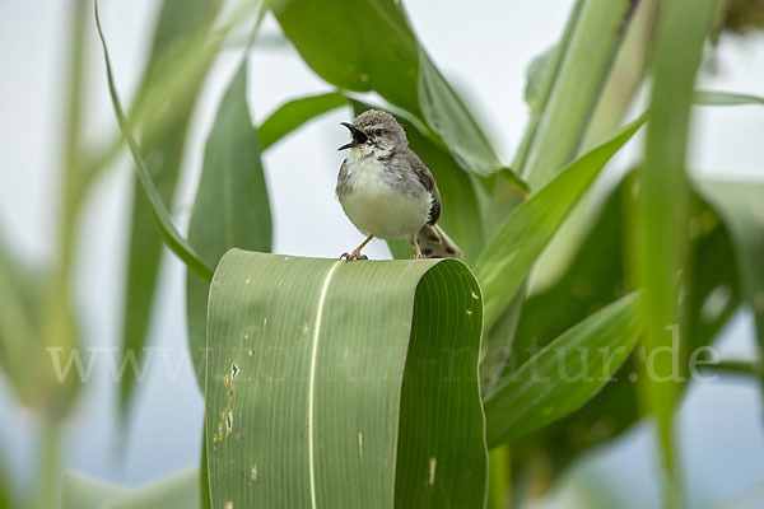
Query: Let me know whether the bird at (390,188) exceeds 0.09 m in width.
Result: No.
